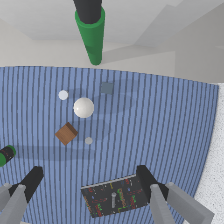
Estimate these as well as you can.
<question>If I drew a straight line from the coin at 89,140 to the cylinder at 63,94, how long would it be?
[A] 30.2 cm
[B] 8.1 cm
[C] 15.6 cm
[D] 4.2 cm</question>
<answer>C</answer>
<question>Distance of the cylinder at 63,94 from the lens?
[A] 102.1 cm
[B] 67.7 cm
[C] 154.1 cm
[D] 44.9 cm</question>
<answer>D</answer>
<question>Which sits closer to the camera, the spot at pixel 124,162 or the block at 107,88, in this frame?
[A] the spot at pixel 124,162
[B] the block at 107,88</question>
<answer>B</answer>
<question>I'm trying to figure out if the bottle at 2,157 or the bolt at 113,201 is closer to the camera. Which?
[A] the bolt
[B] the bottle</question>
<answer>B</answer>
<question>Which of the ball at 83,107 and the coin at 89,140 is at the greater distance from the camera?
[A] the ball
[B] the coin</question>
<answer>B</answer>
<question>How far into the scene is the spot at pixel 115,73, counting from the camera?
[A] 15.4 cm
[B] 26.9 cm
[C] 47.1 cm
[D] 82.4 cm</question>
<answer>C</answer>
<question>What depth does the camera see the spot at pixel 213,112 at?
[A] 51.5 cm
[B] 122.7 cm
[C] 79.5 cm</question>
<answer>A</answer>
